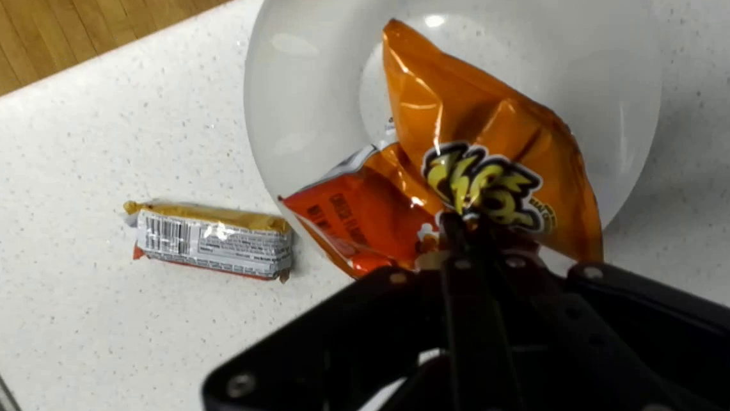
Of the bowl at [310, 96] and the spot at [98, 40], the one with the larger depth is the spot at [98, 40].
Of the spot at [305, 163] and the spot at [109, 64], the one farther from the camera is the spot at [109, 64].
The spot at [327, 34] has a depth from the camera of 10.8 inches.
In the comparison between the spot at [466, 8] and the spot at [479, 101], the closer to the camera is the spot at [479, 101].
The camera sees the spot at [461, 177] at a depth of 5.9 inches.
